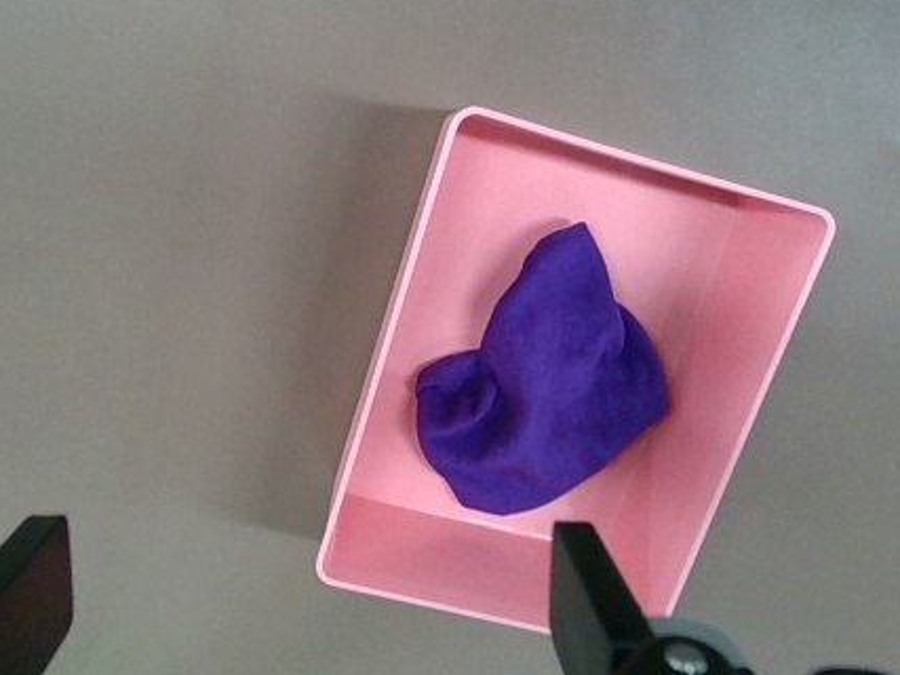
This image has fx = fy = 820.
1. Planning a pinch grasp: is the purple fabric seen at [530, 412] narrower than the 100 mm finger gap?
no
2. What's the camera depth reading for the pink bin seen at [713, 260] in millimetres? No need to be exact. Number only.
594
